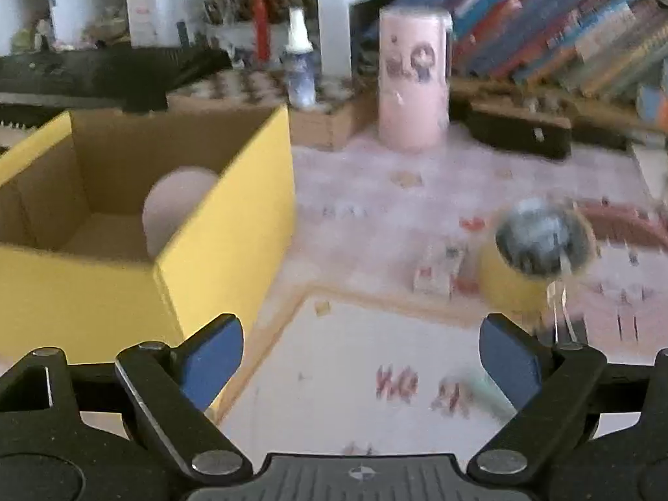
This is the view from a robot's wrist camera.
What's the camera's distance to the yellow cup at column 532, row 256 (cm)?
Roughly 32.8 cm from the viewpoint.
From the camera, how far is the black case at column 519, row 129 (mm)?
The black case at column 519, row 129 sits about 559 mm away.
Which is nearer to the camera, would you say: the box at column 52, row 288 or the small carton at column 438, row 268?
The box is nearer.
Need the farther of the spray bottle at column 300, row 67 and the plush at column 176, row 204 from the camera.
The spray bottle is more distant.
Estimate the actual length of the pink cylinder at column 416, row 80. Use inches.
Roughly 6.7 in at its longest.
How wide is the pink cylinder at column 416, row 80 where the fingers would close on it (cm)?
8.2 cm or so.
